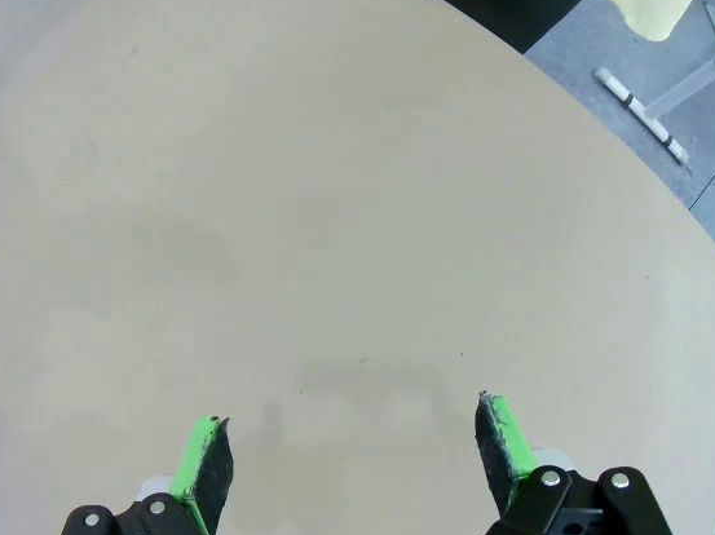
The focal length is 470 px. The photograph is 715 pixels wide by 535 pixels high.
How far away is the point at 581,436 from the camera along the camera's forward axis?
0.784ft

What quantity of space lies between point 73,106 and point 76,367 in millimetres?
187

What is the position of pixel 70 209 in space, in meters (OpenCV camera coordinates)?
(-0.189, -0.040, 0.271)

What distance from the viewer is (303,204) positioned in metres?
0.27

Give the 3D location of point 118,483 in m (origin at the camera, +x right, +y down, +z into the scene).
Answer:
(-0.143, 0.127, 0.235)

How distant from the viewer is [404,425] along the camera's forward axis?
0.24 metres

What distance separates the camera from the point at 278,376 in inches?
9.78

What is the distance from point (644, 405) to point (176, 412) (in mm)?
277

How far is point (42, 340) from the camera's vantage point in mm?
254

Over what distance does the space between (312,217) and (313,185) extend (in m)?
0.02

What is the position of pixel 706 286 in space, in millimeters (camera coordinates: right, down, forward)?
(235, 9, 257)

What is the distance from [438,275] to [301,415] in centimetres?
10.7

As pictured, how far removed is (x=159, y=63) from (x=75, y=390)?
0.23 metres

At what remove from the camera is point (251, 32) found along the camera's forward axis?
0.29 metres

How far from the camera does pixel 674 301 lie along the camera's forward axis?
0.26 meters

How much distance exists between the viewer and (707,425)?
0.24 metres

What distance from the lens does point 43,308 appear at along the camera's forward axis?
25.8cm

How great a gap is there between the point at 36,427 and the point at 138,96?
231 mm
